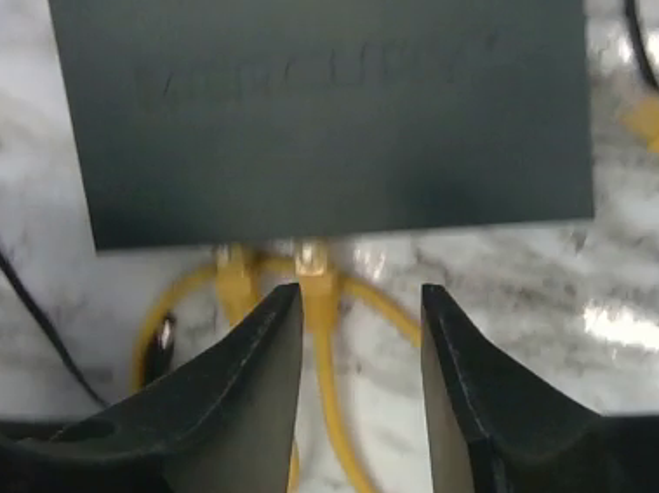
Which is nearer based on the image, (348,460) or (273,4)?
(273,4)

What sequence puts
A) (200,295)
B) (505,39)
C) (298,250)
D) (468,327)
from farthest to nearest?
(200,295) → (298,250) → (505,39) → (468,327)

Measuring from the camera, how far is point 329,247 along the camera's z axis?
0.236m

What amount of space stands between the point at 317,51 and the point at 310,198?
0.143 feet

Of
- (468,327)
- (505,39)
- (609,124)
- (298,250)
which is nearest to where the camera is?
(468,327)

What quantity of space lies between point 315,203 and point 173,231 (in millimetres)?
48

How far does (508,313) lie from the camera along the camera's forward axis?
0.752 feet

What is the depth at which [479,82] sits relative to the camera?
18.7 cm

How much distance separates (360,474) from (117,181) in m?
0.136

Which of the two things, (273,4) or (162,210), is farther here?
(162,210)

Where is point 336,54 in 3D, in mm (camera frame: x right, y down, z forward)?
(2, -55, 194)

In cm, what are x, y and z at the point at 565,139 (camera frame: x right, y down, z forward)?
(6.7, -3.0, 18.6)

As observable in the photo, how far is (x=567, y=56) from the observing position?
0.180 metres

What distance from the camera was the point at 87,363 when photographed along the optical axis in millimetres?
274

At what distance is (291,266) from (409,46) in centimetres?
8.8

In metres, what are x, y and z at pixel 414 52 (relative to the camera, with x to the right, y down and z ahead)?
(0.024, -0.055, 0.189)

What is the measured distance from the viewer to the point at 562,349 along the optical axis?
22.8cm

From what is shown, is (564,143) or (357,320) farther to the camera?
(357,320)

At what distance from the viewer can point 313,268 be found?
23.2 cm

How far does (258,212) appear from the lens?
0.213 m

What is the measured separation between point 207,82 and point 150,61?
0.74 inches

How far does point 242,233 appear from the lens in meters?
0.215

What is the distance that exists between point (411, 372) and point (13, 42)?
7.16 inches
